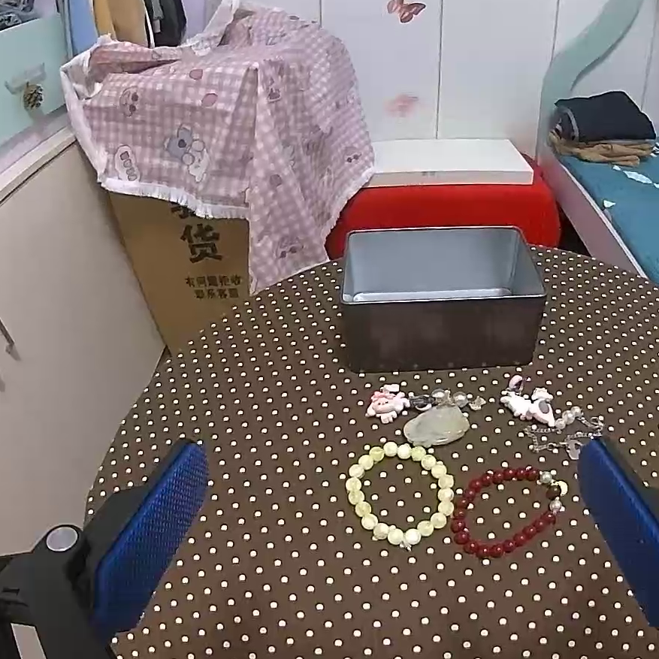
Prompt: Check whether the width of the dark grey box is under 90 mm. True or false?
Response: false

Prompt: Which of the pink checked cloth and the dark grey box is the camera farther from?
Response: pink checked cloth

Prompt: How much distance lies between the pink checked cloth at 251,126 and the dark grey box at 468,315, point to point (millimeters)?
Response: 696

